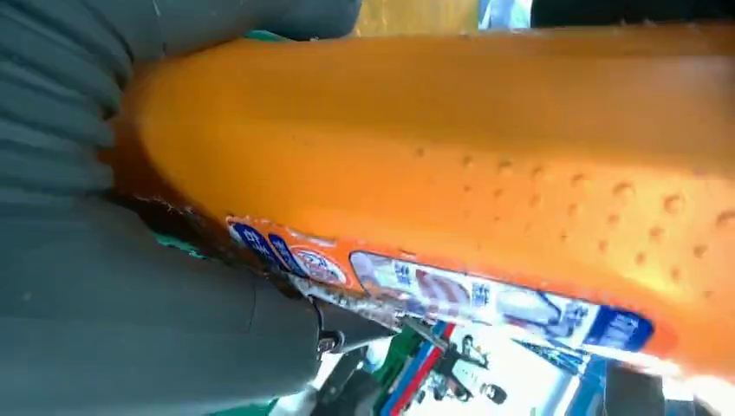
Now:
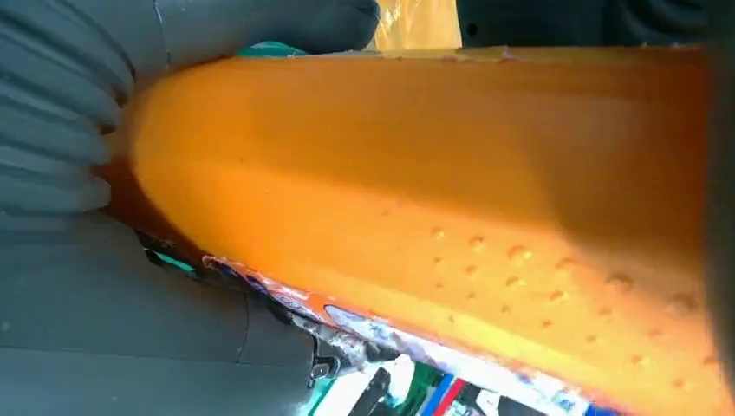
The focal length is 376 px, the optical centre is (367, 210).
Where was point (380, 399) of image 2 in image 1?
[359, 365]
